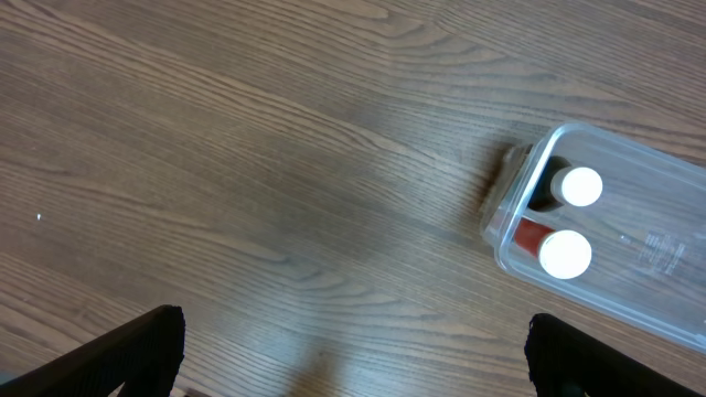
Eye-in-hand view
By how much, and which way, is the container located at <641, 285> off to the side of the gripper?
312 millimetres right.

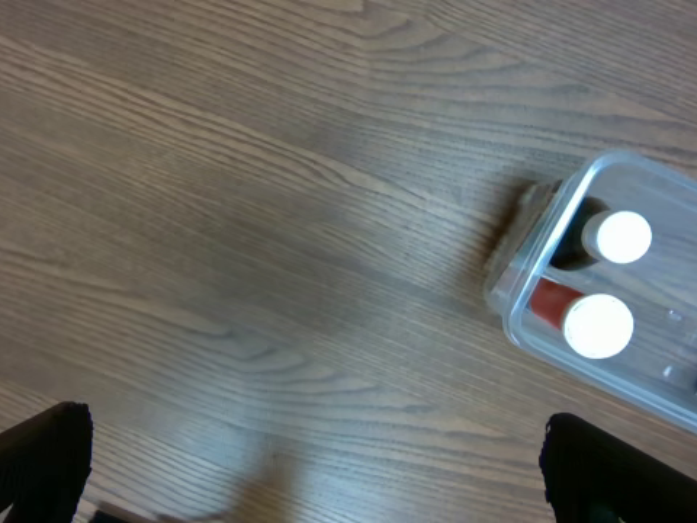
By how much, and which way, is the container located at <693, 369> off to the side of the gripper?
310 millimetres right.

